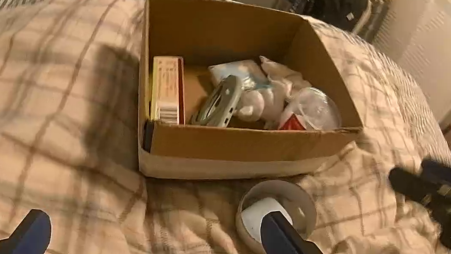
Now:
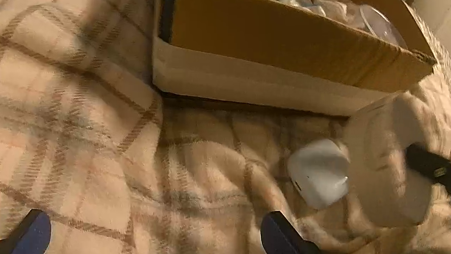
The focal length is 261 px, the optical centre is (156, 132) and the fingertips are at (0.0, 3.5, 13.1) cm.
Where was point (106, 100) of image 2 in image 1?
[108, 188]
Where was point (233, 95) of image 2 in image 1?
[197, 176]
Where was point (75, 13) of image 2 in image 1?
[79, 120]
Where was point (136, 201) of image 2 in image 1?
[134, 253]
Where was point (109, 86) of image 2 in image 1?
[109, 178]
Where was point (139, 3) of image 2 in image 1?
[124, 99]
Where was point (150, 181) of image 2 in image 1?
[142, 239]
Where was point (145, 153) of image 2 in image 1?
[137, 221]
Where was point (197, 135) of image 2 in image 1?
[172, 205]
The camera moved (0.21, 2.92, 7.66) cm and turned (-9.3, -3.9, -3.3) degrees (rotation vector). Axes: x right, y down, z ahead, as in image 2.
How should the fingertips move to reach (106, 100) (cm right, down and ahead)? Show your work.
Same point in image 1: (108, 188)
Lens distortion: small
Without the rotation = (108, 188) rotated by (9.3, 3.9, 3.3) degrees = (125, 142)
Parallax in y = 142 - 100 = 42 px
Pixels from centre = 142 - 132 = 10 px
Depth = (focal length * move down - pixels from centre * move ahead) / parallax = (261 * 2.92 - 10 * 7.66) / 42 = (762.12 - 76.6) / 42 = 685.52 / 42 = 16.3 cm
Right of the camera = (x - centre x) * depth / focal length = (106 - 156) * 16.3 / 261 = -3.1 cm
Down from the camera = (y - centre y) * depth / focal length = (100 - 132) * 16.3 / 261 = -2.0 cm
From the fingertips = (right, down, depth) - fingertips = (-3.1, -2.0, 16.3) - (0.0, 3.5, 13.1) = (-3.1, -5.5, 3.2) cm
Would the fingertips close on that exact spot? no
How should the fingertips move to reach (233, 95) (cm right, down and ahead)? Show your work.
Same point in image 1: (197, 176)
Lens distortion: small
Without the rotation = (197, 176) rotated by (9.3, 3.9, 3.3) degrees = (213, 136)
Parallax in y = 136 - 95 = 41 px
Pixels from centre = 136 - 132 = 4 px
Depth = (focal length * move down - pixels from centre * move ahead) / parallax = (261 * 2.92 - 4 * 7.66) / 41 = (762.12 - 30.64) / 41 = 731.48 / 41 = 17.8 cm
Right of the camera ≈ 5.5 cm
Down from the camera ≈ -2.6 cm
From the fingertips = (right, down, depth) - fingertips = (5.5, -2.6, 17.8) - (0.0, 3.5, 13.1) = (5.5, -6.1, 4.7) cm
Would the fingertips close on that exact spot? no
